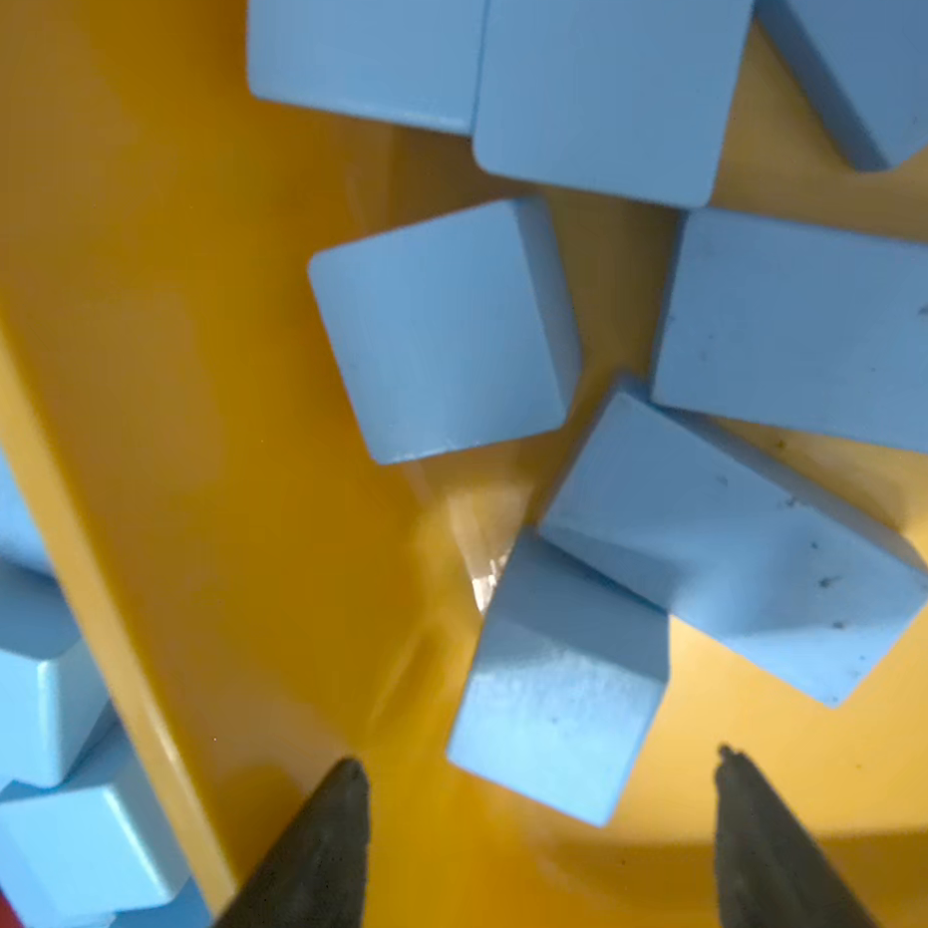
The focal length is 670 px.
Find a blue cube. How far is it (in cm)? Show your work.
Position in the image: (560, 680)
Edges: (479, 642), (654, 720)
Apparent span = √((654 - 479)² + (720 - 642)²) = 192 px
True span ≈ 3.0 cm
Distance = focal length · true span / apparent span = 670 · 3.0 / 192 = 10.5 cm
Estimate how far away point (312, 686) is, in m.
0.095
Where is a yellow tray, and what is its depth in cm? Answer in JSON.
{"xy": [27, 254], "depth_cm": 6.5}
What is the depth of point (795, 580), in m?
0.110
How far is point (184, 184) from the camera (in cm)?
8.2
